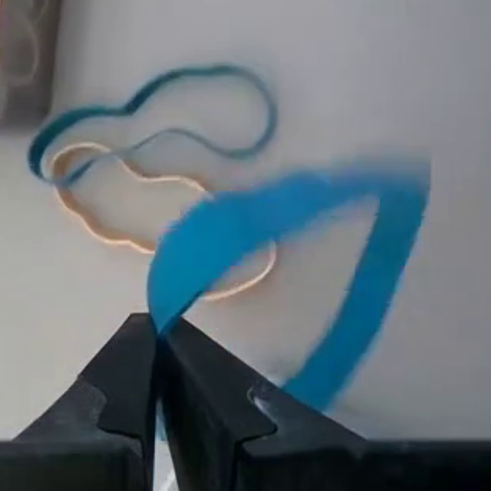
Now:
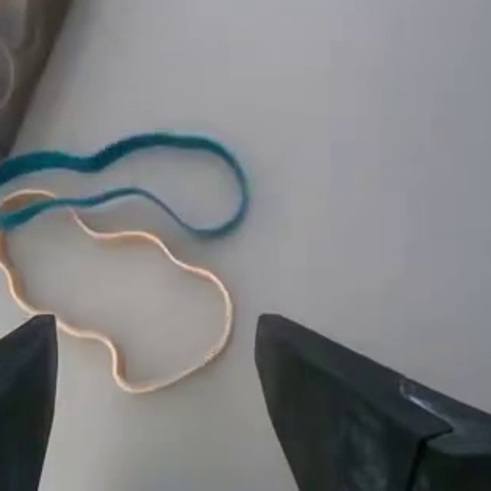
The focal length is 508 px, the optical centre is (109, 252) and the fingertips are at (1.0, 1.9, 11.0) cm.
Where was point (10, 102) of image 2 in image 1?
[39, 66]
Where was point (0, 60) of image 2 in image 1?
[20, 28]
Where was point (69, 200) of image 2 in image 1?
[114, 151]
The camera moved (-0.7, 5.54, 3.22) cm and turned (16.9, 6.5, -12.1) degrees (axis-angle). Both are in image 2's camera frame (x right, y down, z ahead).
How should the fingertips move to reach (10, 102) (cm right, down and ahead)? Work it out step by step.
Match in image 1: (39, 66)
Lens distortion: small
Without the rotation = (39, 66) rotated by (-16.9, -6.5, 12.1) degrees = (9, 205)
Parallax in y = 205 − 102 = 103 px
Pixels from centre = 205 − 252 = -47 px
Depth = (focal length × move down − pixels from centre × move ahead) / parallax = (508 × 5.54 − (-47) × 3.22) / 103 = (2814.32 − (-151.34)) / 103 = 2965.66 / 103 = 28.8 cm
Right of the camera = (x − centre x) × depth / focal length = (10 − 109) × 28.8 / 508 = -5.6 cm
Down from the camera = (y − centre y) × depth / focal length = (102 − 252) × 28.8 / 508 = -8.5 cm
From the fingertips = (right, down, depth) − fingertips = (-5.6, -8.5, 28.8) − (1.0, 1.9, 11.0) = (-6.6, -10.4, 17.8) cm
Between the fingers? no
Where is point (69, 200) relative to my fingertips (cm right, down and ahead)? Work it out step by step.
Match in image 1: (114, 151)
Lens distortion: small
Without the rotation = (114, 151) rotated by (-16.9, -6.5, 12.1) degrees = (62, 298)
Parallax in y = 298 − 200 = 98 px
Pixels from centre = 298 − 252 = 46 px
Depth = (focal length × move down − pixels from centre × move ahead) / parallax = (508 × 5.54 − 46 × 3.22) / 98 = (2814.32 − 148.12) / 98 = 2666.2 / 98 = 27.2 cm
Right of the camera = (x − centre x) × depth / focal length = (69 − 109) × 27.2 / 508 = -2.1 cm
Down from the camera = (y − centre y) × depth / focal length = (200 − 252) × 27.2 / 508 = -2.8 cm
From the fingertips = (right, down, depth) − fingertips = (-2.1, -2.8, 27.2) − (1.0, 1.9, 11.0) = (-3.1, -4.7, 16.2) cm
Between the fingers? no
